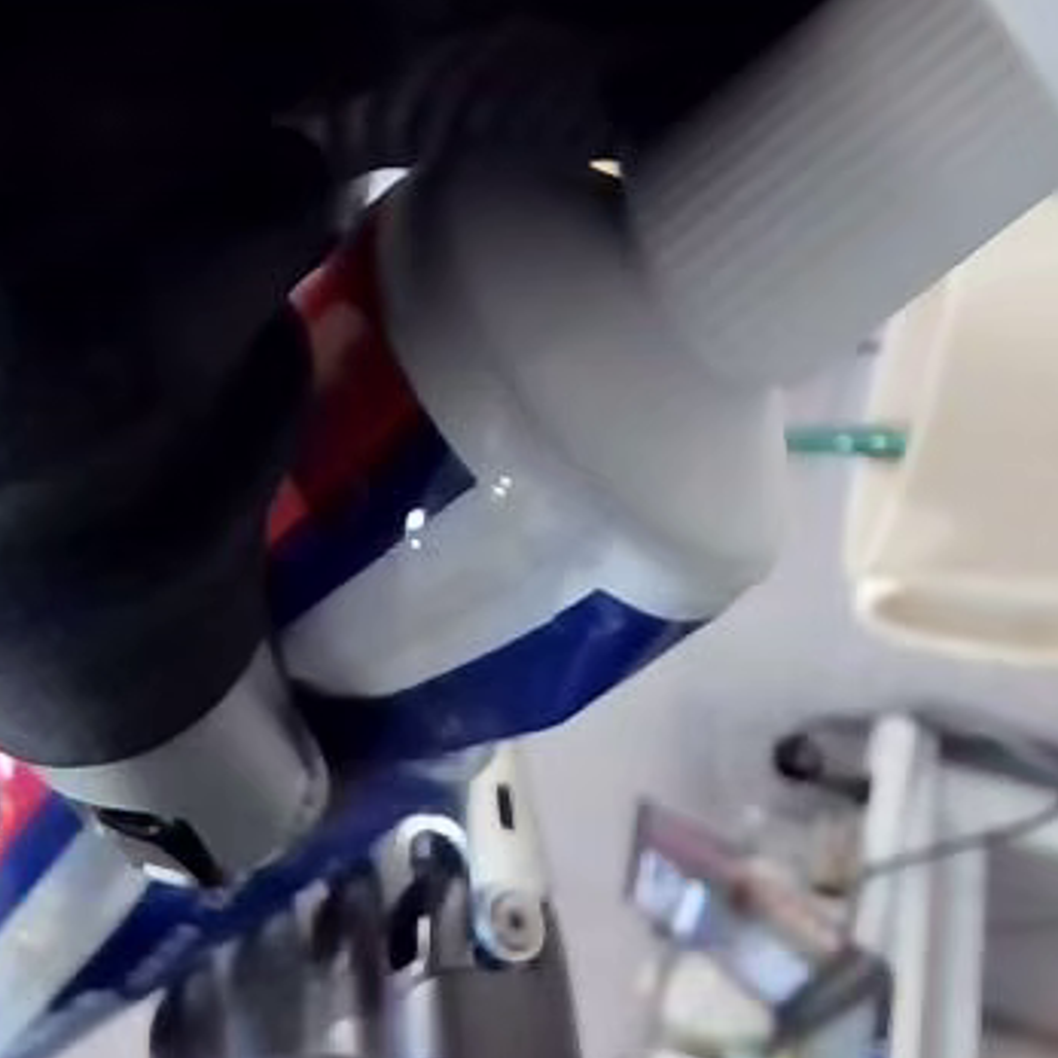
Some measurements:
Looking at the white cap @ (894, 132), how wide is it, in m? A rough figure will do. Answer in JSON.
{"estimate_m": 0.02}
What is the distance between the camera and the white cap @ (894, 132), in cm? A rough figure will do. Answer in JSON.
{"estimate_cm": 7}
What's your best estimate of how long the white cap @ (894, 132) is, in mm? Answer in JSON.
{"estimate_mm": 32}
